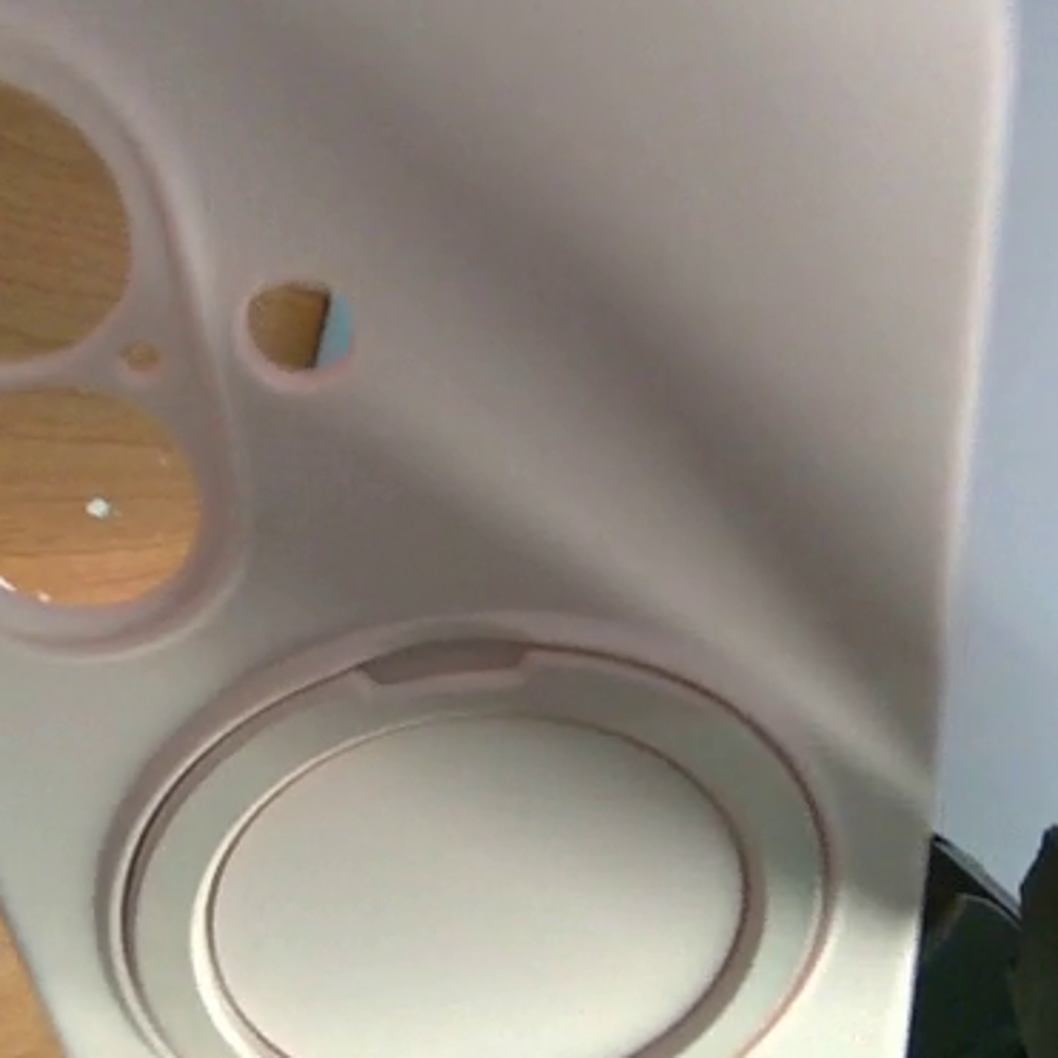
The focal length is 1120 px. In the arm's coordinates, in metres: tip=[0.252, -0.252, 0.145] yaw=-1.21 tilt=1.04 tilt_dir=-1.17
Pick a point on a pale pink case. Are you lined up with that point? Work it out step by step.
Pale pink case: at (474, 828)
Going straight down, the gripper lands at: (491, 896)
Error right in the picture ≈ -0.006 m
Error up in the picture ≈ 0.012 m
Picture right, in the arm's axes = (cos(yaw), sin(yaw)) = (cos(-1.21), sin(-1.21)) = (0.353, -0.936)
Picture up, in the arm's axes = (-sin(yaw), cos(yaw)) = (0.936, 0.353)
Move = error right × picture right + error up × picture up = -0.006 × (0.353, -0.936) + 0.012 × (0.936, 0.353) = (0.009, 0.010) m
New position = tip + move = (0.252, -0.252) + (0.009, 0.010) = (0.261, -0.242) m
Length of the move = √(0.009² + 0.010²) = 0.013 m
Lined up (within 0.02 m)? 0.013 < 0.02, so yes
